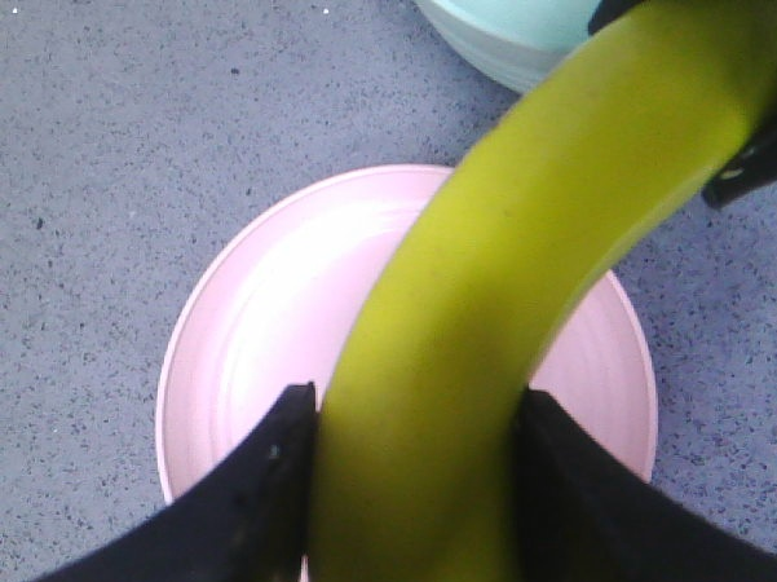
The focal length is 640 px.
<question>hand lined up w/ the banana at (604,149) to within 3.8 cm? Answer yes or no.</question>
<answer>No</answer>
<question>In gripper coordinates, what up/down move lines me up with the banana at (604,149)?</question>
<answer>The gripper's vertical error to the banana at (604,149), expressed in its own frame, is 5.6 cm up.</answer>
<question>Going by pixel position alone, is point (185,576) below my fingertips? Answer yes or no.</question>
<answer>Yes.</answer>
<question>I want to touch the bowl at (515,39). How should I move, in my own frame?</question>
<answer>Shift 3.4 cm to the right, 7.3 cm up and 12.0 cm forward.</answer>
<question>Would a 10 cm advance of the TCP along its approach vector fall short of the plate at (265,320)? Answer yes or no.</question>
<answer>Yes</answer>
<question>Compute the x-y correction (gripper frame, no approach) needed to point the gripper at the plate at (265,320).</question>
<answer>To line the gripper up with the plate at (265,320) in its own frame, it should move 6.4 cm to the left and 4.3 cm down.</answer>
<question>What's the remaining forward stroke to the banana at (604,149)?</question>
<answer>The banana at (604,149) is 0.8 cm ahead.</answer>
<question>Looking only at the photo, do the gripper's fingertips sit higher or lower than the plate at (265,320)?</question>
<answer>The gripper's fingertips are lower in the photo.</answer>
